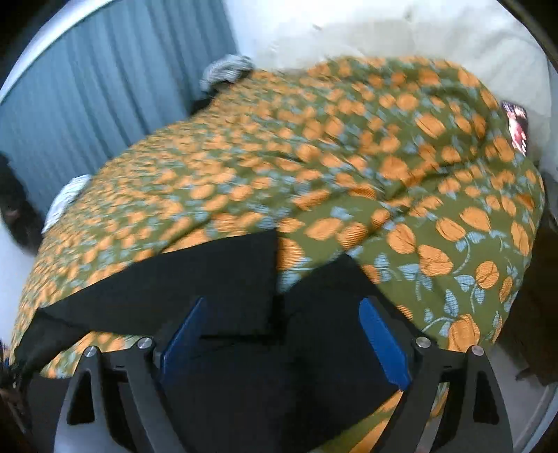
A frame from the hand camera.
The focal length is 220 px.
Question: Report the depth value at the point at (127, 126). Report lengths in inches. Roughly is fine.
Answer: Close to 61 in.

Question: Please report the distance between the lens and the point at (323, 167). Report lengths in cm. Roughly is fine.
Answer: Approximately 35 cm.

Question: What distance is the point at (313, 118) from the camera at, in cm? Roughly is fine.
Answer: It's roughly 46 cm from the lens.

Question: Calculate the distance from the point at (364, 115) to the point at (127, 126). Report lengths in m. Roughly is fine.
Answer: Just about 2.33 m.

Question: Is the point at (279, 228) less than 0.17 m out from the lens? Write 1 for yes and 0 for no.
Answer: 0

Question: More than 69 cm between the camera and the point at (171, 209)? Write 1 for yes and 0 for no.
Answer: 0

